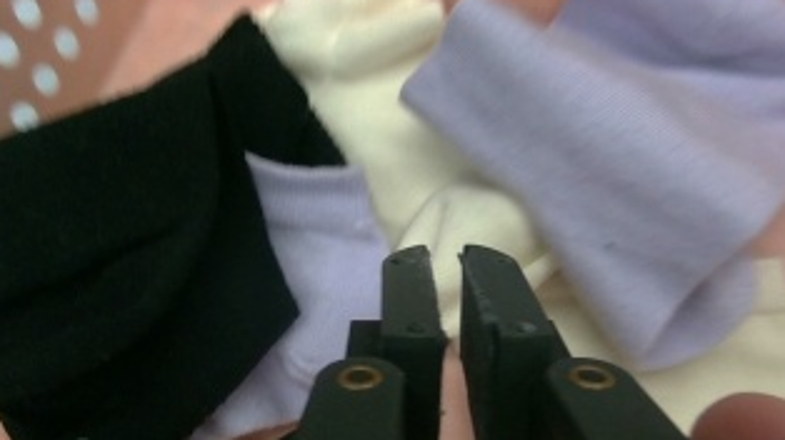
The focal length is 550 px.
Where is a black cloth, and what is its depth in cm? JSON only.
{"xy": [103, 308], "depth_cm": 12.5}
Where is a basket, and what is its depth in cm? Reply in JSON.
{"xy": [76, 31], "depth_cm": 18.6}
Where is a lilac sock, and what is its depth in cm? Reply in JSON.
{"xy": [651, 166], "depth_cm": 11.1}
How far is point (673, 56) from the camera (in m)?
0.148
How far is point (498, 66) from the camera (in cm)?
12.2
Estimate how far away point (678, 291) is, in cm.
11.2
